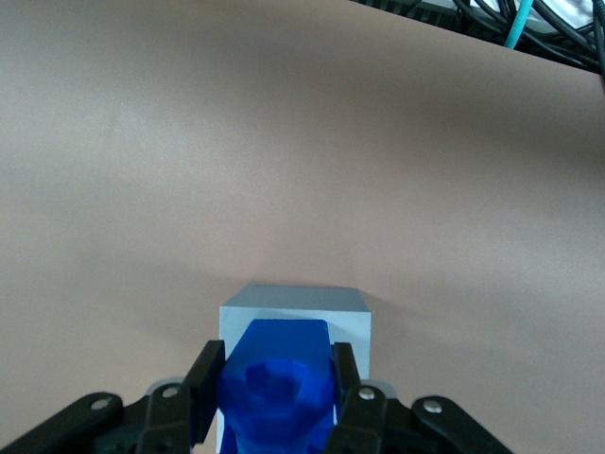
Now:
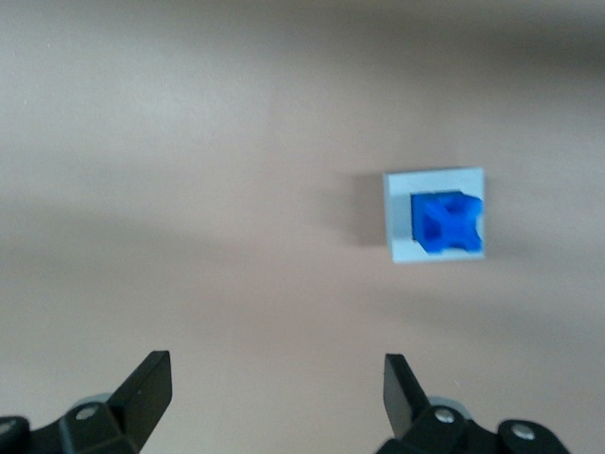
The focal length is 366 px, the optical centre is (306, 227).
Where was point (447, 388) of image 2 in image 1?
out of view
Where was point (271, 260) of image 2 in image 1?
[79, 385]
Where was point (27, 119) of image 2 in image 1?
out of view
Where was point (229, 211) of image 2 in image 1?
[22, 302]
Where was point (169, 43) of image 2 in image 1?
out of view
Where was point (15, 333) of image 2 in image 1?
out of view
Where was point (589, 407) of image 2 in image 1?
out of view
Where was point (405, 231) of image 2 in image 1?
hidden
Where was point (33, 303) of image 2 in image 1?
out of view
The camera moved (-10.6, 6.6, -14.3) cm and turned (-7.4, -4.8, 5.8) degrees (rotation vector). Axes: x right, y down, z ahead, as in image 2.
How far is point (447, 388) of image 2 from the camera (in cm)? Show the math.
Match in image 1: out of view, so can't triangulate
Depth: about 47.7 cm
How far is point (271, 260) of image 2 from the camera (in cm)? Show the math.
Match in image 1: (79, 385)
Lens distortion: small
Without the rotation = (79, 385) rotated by (7.4, 4.8, -5.8) degrees = (142, 344)
Shift in x = 142 - 271 = -129 px
Pixels from centre = 142 - 306 = -164 px
Depth = (focal length * move right - pixels from centre * move ahead) / shift = (366 * (-10.6) - (-164) * (-14.3)) / (-129) = (-3879.6 - 2345.2) / (-129) = -6224.8 / (-129) = 48.3 cm
